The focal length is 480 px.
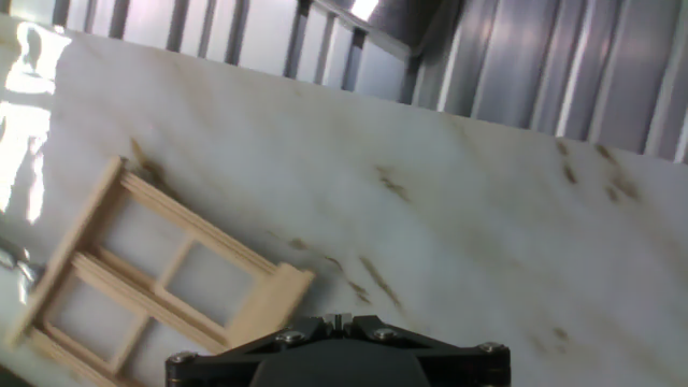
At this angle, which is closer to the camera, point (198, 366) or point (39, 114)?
point (198, 366)

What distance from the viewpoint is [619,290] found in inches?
12.82

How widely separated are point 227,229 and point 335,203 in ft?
0.250

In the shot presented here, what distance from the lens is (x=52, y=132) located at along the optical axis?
1.085 feet

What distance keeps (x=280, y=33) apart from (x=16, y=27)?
179 millimetres

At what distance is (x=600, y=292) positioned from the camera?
0.326 m

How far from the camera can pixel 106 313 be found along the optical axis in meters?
0.330

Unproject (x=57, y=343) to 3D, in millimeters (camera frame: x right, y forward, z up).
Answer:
(-194, 326, -103)

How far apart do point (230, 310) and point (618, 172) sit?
27.4cm

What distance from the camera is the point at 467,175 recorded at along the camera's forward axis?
0.324 metres

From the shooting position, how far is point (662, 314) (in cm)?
32.6

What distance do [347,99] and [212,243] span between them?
131 mm

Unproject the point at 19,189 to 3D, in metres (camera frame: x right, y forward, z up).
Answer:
(-0.224, 0.333, -0.001)

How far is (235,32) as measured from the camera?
327 millimetres

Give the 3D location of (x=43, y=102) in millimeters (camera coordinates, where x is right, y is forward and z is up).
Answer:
(-206, 330, 58)

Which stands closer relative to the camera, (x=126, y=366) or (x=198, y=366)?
(x=198, y=366)

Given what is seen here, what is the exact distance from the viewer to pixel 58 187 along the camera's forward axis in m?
0.332

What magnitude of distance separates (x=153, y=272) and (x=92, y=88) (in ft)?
0.427

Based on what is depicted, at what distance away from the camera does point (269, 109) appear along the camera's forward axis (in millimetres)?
326

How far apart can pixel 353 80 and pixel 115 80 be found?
16.0 centimetres
